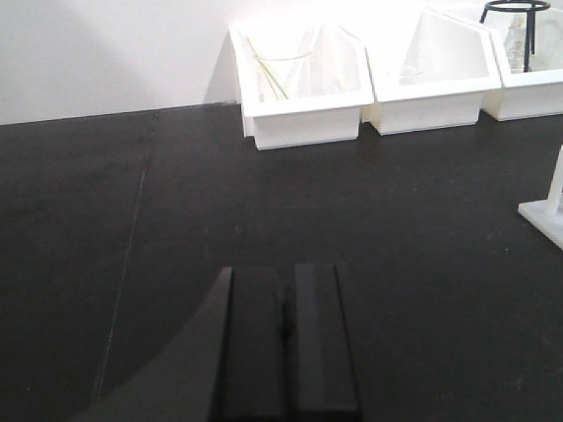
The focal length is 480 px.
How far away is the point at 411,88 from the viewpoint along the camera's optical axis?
0.575 m

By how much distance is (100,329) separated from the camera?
35.5 cm

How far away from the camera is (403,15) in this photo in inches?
29.64

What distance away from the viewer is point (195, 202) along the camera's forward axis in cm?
50.4

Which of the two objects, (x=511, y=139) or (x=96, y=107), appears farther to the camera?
(x=96, y=107)

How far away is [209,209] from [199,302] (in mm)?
138

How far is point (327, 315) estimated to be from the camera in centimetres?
9.4

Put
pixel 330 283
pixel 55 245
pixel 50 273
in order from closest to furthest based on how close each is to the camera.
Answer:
pixel 330 283 < pixel 50 273 < pixel 55 245

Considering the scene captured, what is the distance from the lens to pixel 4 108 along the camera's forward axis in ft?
2.424

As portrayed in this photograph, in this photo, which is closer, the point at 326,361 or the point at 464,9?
the point at 326,361

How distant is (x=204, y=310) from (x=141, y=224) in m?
0.396

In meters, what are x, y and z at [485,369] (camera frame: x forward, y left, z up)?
(0.307, -0.125, -0.097)

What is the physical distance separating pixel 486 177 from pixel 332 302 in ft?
1.524

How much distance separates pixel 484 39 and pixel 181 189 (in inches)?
16.30

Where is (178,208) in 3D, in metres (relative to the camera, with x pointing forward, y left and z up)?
(0.496, 0.106, 0.003)

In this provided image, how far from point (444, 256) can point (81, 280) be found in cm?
29.8

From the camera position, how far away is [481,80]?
58.3cm

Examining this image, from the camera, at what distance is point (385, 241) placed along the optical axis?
42.5 centimetres

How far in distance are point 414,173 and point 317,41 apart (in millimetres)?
322

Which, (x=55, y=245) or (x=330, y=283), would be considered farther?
(x=55, y=245)

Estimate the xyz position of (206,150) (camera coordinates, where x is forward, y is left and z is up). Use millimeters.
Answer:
(615, 97, 78)

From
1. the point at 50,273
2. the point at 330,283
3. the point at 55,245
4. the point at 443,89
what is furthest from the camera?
the point at 443,89

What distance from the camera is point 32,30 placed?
27.13 inches
